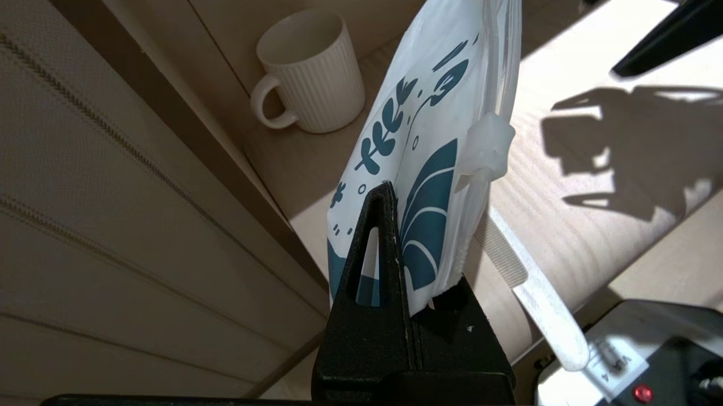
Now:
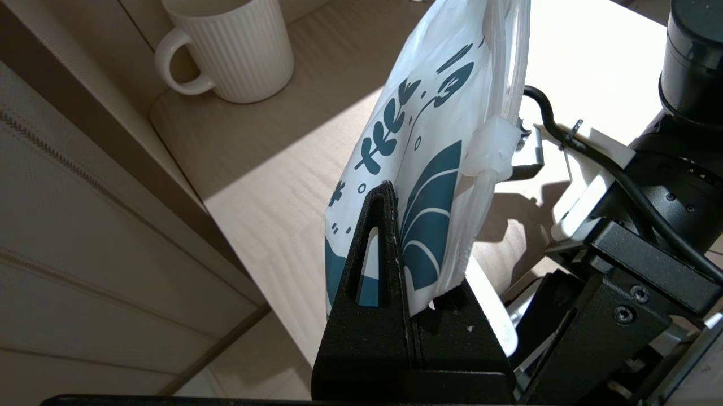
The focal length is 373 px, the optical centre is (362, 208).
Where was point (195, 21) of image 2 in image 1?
[283, 68]
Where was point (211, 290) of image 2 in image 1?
[288, 304]
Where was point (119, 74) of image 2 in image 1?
[221, 115]
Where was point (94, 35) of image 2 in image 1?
[204, 85]
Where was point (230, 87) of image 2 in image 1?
[311, 120]
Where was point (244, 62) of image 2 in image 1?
[323, 98]
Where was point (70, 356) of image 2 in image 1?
[172, 358]
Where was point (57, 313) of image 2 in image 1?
[164, 319]
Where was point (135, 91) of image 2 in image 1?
[232, 128]
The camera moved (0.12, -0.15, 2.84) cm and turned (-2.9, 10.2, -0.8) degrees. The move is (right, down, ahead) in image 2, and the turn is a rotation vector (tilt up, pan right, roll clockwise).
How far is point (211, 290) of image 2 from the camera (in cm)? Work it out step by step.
Same point in image 1: (288, 304)
Lens distortion: small
Without the rotation = (288, 304) rotated by (2.9, -10.2, 0.8) degrees = (216, 287)
Parallax in x = 216 - 211 = 5 px, too small to triangulate
Estimated depth ≈ 86.8 cm
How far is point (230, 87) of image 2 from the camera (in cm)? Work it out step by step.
Same point in image 1: (311, 120)
Lens distortion: small
Without the rotation = (311, 120) rotated by (2.9, -10.2, 0.8) degrees = (241, 94)
Parallax in x = 241 - 230 = 11 px
Pixels from centre = 241 - 362 = -121 px
Depth = (focal length * move right - pixels from centre * move ahead) / parallax = (373 * 0.12 - (-121) * 2.84) / 11 = (44.76 - (-343.64)) / 11 = 388.4 / 11 = 35.3 cm
